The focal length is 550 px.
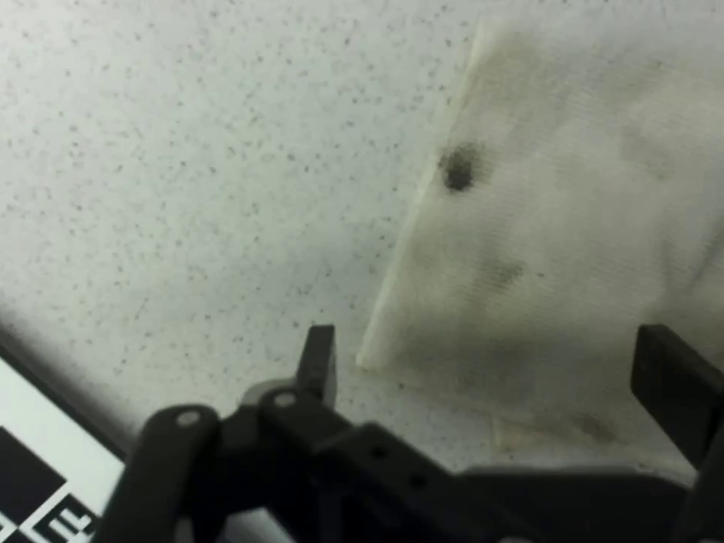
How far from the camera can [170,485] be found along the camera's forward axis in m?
0.091

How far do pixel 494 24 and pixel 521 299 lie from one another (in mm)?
93

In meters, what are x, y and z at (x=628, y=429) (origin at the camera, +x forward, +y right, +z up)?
(0.214, 0.105, -0.062)

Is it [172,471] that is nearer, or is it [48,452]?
[172,471]

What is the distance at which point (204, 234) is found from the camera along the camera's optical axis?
19.6 cm

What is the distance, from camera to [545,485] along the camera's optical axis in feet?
0.301

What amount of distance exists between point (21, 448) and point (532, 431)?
0.191 meters

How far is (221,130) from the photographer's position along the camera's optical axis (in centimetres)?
18.5

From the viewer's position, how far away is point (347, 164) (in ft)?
0.614

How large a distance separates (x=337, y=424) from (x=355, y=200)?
0.100 meters

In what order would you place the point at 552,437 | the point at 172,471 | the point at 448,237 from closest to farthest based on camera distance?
the point at 172,471 → the point at 448,237 → the point at 552,437

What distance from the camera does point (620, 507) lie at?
0.087 m

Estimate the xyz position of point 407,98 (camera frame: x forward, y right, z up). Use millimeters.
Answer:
(180, 15, 56)

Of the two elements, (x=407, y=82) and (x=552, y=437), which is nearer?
(x=407, y=82)

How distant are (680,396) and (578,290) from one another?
2.73 inches

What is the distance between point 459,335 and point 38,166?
15.8 cm

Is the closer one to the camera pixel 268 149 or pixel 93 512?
pixel 268 149

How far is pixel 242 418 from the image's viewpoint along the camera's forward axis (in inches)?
4.64

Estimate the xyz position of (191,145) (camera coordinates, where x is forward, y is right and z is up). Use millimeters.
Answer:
(187, -57, 42)

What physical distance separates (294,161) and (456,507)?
0.445ft

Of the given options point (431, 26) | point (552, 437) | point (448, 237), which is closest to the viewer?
point (431, 26)

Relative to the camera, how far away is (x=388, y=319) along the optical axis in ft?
0.669

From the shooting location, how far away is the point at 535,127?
0.595 feet
